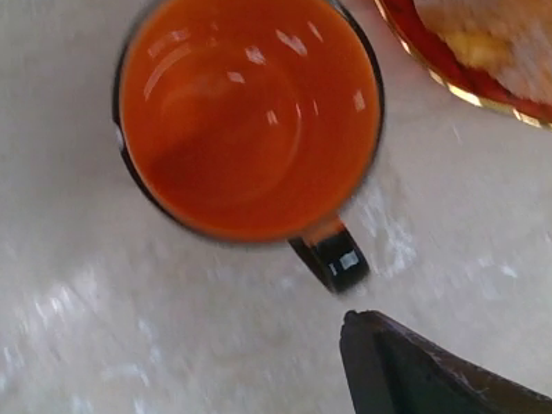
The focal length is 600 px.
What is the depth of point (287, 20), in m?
0.207
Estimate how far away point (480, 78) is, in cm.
26.5
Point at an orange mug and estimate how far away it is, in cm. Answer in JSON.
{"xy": [246, 81], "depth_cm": 26.6}
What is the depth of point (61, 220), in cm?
27.0
